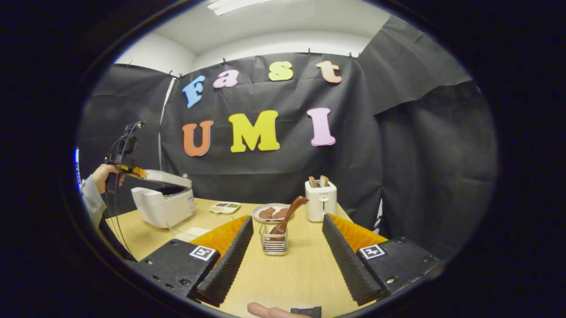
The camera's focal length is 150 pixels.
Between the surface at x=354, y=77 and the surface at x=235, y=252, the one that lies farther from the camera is the surface at x=354, y=77.
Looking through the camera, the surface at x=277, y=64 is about 35.9 inches away.
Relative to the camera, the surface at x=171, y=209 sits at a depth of 16.1 inches.
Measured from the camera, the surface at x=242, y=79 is 36.4 inches away.
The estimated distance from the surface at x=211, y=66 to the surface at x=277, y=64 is 26.0 inches.
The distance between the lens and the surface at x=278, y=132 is 35.9 inches.
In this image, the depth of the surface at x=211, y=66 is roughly 36.1 inches.
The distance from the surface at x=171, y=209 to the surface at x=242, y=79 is 43.4 inches.
